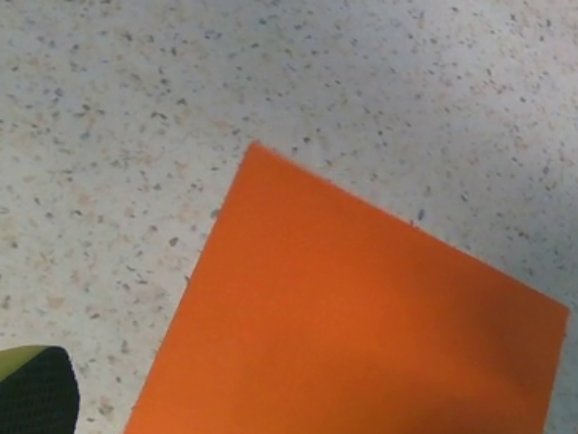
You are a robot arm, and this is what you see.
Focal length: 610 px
**Question:** Along the viewing direction, how far away is the spot at pixel (502, 72)? Use cm. Answer in a sentence.
**Answer:** The z-distance from the camera to the spot at pixel (502, 72) is 29.9 centimetres.

**Question:** Check which of the spot at pixel (498, 285) and the spot at pixel (106, 121) is farther from the camera. Answer in a sentence.
**Answer:** Comparing the spot at pixel (498, 285) with the spot at pixel (106, 121), the object at greater depth is the spot at pixel (498, 285).

**Question:** Is the spot at pixel (234, 37) in excess of 60 centimetres from the lens?
**Answer:** no

